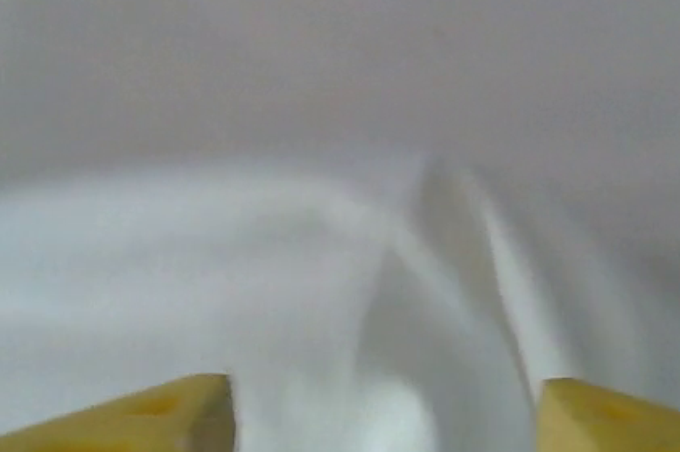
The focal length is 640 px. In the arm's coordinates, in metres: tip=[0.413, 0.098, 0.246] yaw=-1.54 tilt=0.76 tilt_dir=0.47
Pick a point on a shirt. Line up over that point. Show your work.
Shirt: pixel (398, 276)
Where the gripper would land: (559, 346)
Error right in the image ≈ -0.078 m
Error up in the image ≈ 0.032 m
Image right, in the arm's axes = (cos(yaw), sin(yaw)) = (cos(-1.54), sin(-1.54)) = (0.031, -1.000)
Image up, in the arm's axes = (-sin(yaw), cos(yaw)) = (1.000, 0.031)
Move = error right * image right + error up * image up = -0.078 * (0.031, -1.000) + 0.032 * (1.000, 0.031) = (0.030, 0.079) m
Target = tip + move = (0.413, 0.098) + (0.030, 0.079) = (0.443, 0.177) m
Length of the move = sqrt(0.030^2 + 0.079^2) = 0.085 m
Already lined up (within 0.02 m)? 0.085 >= 0.02, so no
